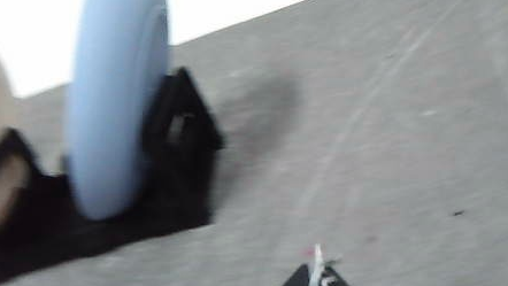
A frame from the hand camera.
With the camera turning leftward, would whatever is at the centre of the current view leave the shot earlier or later than the blue plate at (120,69)?
Earlier.
Suppose you trimmed away the left half of the picture. Would most of the blue plate at (120,69) remain?
No.
